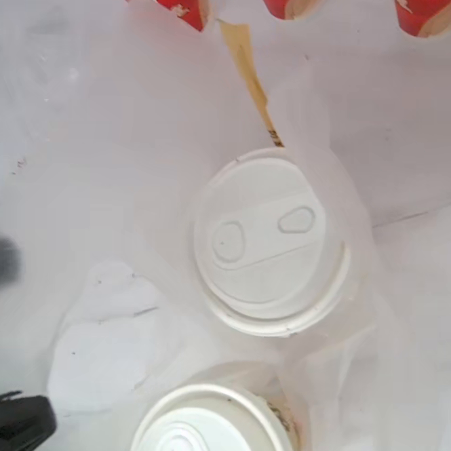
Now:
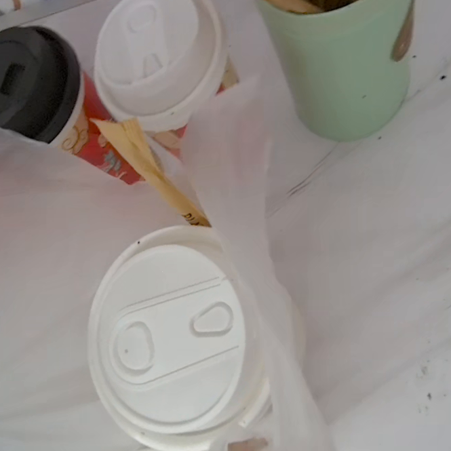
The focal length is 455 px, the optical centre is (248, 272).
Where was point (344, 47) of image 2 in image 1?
out of view
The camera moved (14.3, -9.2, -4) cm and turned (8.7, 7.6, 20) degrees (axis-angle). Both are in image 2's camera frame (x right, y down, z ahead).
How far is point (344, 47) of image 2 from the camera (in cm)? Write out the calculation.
Same point in image 1: out of view, so can't triangulate
Estimated depth ≈ 29.6 cm
